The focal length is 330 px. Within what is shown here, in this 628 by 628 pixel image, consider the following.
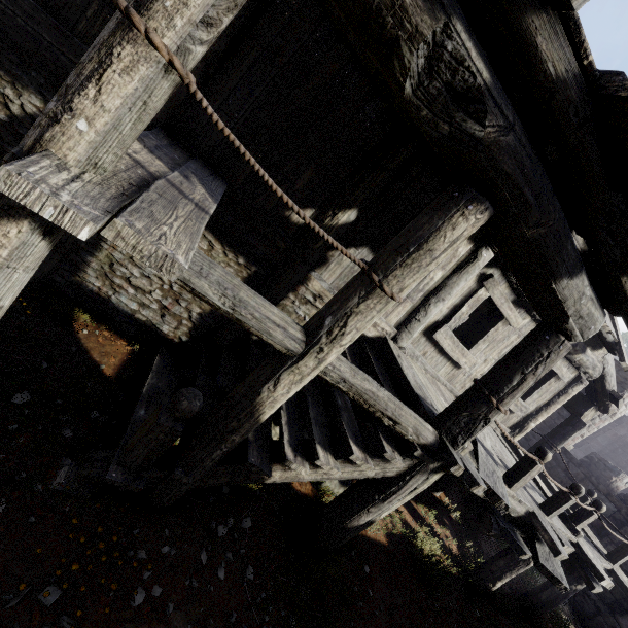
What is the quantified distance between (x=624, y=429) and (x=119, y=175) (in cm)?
3233

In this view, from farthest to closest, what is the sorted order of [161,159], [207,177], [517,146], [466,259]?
[466,259] → [207,177] → [161,159] → [517,146]

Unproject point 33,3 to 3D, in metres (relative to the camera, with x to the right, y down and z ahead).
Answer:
(-2.69, -2.98, 3.06)

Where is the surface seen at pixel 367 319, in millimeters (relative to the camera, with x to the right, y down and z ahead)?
(459, 48, 2884)

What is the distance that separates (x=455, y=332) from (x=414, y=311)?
5.64 metres

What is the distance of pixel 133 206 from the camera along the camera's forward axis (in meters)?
2.04

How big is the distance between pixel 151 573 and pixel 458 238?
13.6 feet

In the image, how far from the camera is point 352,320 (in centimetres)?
286

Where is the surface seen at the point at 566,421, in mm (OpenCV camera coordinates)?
(6816, 2900, 9083)

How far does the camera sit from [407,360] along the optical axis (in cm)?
567

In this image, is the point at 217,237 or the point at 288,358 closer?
the point at 288,358

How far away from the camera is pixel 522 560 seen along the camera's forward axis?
6.69m

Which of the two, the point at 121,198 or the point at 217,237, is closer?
the point at 121,198

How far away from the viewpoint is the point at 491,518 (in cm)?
515

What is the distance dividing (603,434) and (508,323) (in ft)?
84.2

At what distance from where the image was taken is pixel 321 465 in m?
3.61

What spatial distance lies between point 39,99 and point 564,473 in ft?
58.2

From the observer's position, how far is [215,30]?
186 centimetres

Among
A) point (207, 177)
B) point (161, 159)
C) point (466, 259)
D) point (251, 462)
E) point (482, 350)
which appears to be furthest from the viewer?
point (482, 350)

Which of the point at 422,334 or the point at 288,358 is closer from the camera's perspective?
the point at 288,358

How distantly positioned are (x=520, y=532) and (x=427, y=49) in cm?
668

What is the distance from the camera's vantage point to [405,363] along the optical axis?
214 inches

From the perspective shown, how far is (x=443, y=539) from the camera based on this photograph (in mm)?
7528
